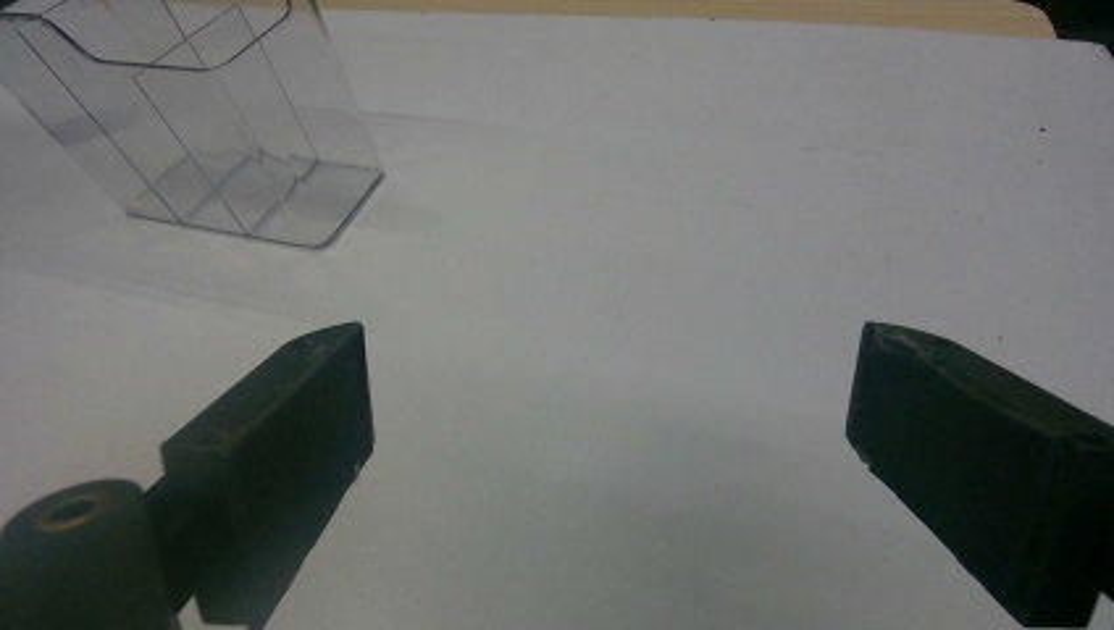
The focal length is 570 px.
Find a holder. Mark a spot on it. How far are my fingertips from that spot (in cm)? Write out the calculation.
Where the fingertips would meet: at (601, 347), depth ≈ 11.2 cm
Holder: at (224, 135), depth ≈ 20.9 cm
Ahead = object depth − fingertip depth = 20.9 − 11.2 = 9.7 cm
Right of the fingertips ≈ -13.1 cm
Down from the fingertips ≈ -7.2 cm
Straight-line distance = √(ahead² + right² + down²) = √(9.7² + (-13.1)² + (-7.2)²) = 17.8 cm
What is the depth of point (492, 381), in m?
0.201
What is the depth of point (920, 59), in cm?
29.8
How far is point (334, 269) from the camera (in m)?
0.247
